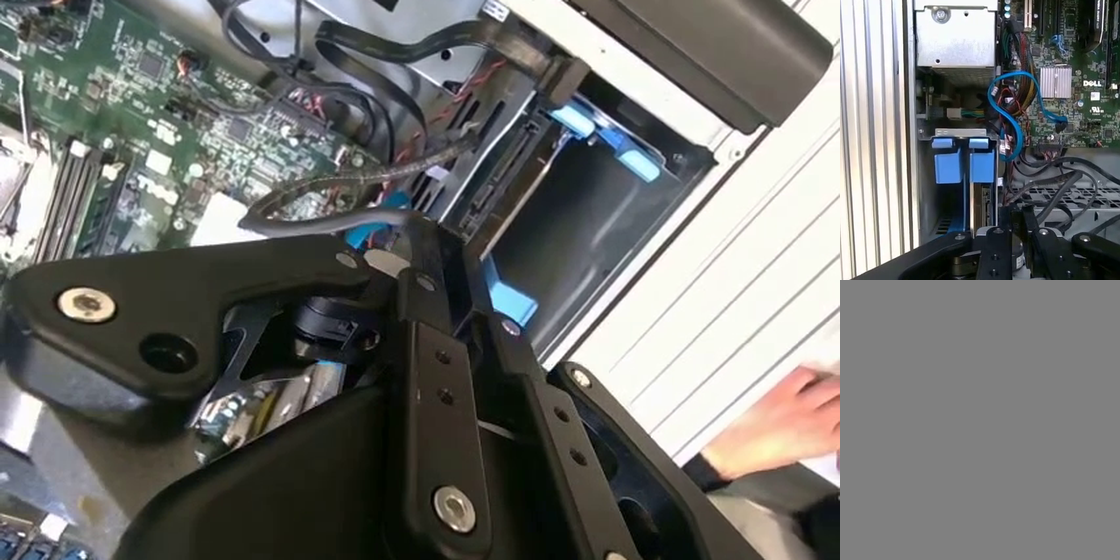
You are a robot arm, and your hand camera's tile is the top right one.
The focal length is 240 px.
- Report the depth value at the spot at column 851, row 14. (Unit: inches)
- Approximately 13.9 in
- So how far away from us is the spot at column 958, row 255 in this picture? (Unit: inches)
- Approximately 3.9 in
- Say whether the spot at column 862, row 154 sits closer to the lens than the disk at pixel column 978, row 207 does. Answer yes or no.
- No
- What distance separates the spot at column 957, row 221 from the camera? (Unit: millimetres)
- Approximately 287 mm
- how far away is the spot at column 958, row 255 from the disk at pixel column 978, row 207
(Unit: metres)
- Approximately 0.119 m
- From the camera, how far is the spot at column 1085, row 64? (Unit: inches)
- Approximately 12.9 in
